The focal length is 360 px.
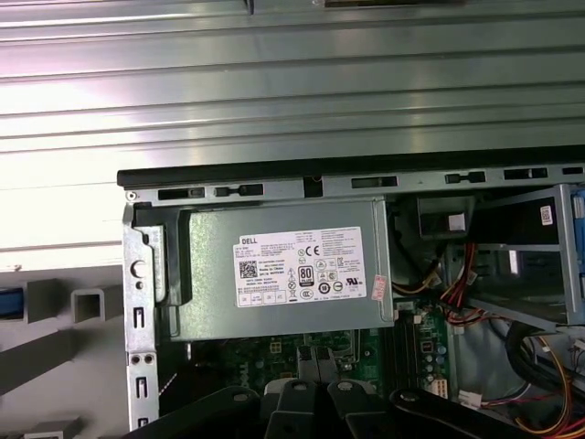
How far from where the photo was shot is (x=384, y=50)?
1.283 ft

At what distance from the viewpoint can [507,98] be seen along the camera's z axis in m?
0.39

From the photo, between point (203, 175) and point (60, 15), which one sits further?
point (60, 15)

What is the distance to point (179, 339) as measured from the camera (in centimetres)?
21.2

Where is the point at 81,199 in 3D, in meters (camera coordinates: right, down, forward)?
(-0.220, -0.026, 0.375)

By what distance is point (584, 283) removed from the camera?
0.21 m

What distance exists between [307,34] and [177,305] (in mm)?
322

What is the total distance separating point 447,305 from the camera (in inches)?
12.65

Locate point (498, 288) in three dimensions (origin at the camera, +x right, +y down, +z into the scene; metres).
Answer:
(0.200, 0.062, 0.348)

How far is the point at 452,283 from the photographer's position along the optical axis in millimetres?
343

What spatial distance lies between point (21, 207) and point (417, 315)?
41.9 cm

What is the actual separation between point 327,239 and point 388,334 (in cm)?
18.0

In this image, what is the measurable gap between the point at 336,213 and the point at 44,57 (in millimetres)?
377

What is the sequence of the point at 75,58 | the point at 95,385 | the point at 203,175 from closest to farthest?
the point at 203,175
the point at 95,385
the point at 75,58

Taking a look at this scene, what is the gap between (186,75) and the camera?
15.14 inches

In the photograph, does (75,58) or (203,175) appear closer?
(203,175)

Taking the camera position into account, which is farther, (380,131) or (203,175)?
(380,131)

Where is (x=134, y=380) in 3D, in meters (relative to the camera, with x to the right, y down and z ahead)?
(-0.086, 0.086, 0.196)

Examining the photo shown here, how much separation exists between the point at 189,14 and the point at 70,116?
0.17 metres

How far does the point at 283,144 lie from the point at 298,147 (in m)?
0.02

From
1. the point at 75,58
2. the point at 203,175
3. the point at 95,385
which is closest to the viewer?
the point at 203,175

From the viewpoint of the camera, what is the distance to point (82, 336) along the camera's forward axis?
36.1cm

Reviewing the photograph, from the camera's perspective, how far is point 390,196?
0.22 metres
